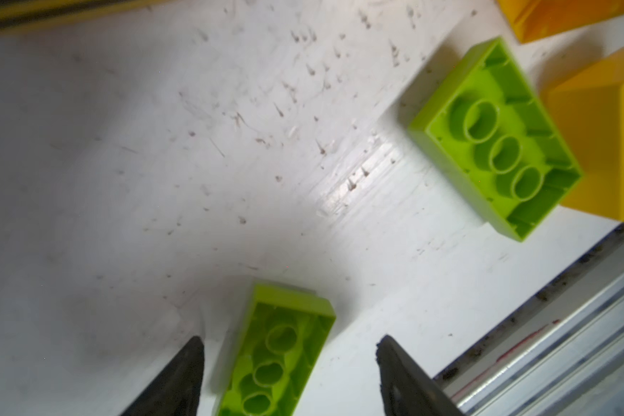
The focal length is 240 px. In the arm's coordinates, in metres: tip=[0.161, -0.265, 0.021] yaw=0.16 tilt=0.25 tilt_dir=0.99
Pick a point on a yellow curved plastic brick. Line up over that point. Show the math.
Yellow curved plastic brick: at (538, 18)
Where the gripper would land: (288, 349)
Gap right in the image ≈ 0.083 m
Gap up in the image ≈ 0.109 m
Image right, in the arm's axes = (cos(yaw), sin(yaw)) = (cos(0.16), sin(0.16)) = (0.987, 0.159)
Image up, in the arm's axes = (-sin(yaw), cos(yaw)) = (-0.159, 0.987)
Move = gap right · image right + gap up · image up = 0.083 · (0.987, 0.159) + 0.109 · (-0.159, 0.987) = (0.065, 0.121) m
Target = tip + move = (0.161, -0.265) + (0.065, 0.121) = (0.226, -0.144) m
Distance to move = √(0.065² + 0.121²) = 0.137 m
Already lined up (within 0.02 m)? 0.137 ≥ 0.02, so no
